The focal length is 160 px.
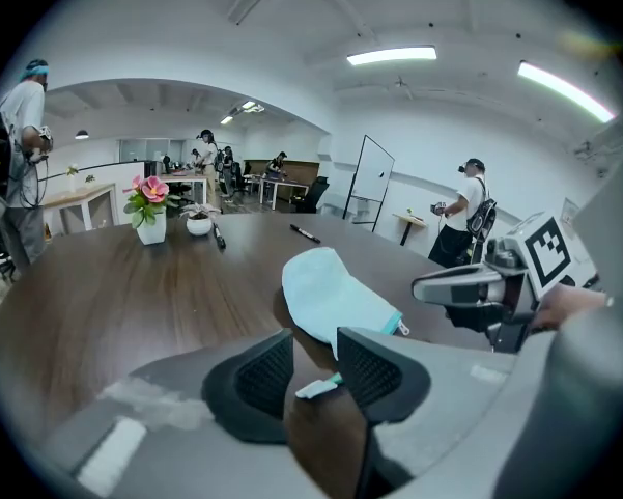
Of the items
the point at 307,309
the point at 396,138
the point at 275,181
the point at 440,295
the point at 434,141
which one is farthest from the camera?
the point at 275,181

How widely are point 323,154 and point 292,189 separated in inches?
55.39

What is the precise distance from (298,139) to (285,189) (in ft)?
5.08

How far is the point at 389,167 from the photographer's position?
2.48 metres

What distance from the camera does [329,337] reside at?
0.533 feet

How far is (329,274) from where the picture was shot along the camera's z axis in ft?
0.76

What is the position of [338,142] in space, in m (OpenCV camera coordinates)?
(0.620, -2.456, 3.163)

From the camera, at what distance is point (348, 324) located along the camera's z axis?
0.18m

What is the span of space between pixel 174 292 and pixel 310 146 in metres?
4.51

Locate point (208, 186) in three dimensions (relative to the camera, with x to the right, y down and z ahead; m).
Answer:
(-1.793, -1.112, 2.342)

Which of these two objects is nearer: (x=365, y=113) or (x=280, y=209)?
(x=365, y=113)

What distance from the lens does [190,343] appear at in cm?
12.6

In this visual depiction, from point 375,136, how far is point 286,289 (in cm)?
358.6

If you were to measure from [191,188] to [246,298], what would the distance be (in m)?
4.27

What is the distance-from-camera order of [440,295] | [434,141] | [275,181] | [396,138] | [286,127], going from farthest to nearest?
[286,127] → [275,181] → [396,138] → [434,141] → [440,295]

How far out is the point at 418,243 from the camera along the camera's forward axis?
258.9cm

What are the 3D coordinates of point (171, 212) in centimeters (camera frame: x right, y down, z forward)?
(-271.6, -73.1, 239.9)

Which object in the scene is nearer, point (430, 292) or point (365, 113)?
point (430, 292)

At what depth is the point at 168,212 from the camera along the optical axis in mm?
2372

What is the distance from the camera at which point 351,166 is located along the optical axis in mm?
3111

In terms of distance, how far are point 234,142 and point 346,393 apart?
665.0 cm

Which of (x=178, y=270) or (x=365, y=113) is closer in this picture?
(x=178, y=270)

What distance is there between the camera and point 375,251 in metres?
0.49
